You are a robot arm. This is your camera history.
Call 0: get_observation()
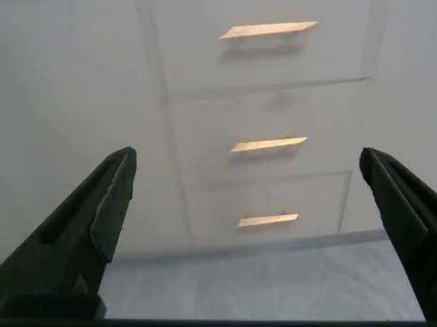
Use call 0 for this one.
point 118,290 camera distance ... 84.0 cm
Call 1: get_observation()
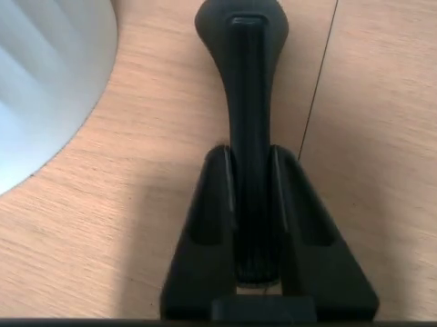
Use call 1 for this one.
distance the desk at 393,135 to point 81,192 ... 16.6 cm
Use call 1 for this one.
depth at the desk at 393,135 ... 15.5 cm
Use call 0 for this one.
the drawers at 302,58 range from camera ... 56.7 cm
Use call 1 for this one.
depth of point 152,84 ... 17.0 cm
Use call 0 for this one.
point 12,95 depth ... 56.8 cm
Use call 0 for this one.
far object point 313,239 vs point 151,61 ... Point 313,239
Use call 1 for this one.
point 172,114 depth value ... 16.4 cm
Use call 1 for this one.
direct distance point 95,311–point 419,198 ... 16.1 cm
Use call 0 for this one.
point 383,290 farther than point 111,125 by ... 15.7 cm
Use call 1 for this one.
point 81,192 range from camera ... 15.4 cm
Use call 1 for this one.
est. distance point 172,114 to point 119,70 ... 4.3 cm
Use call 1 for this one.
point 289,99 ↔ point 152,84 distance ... 7.7 cm
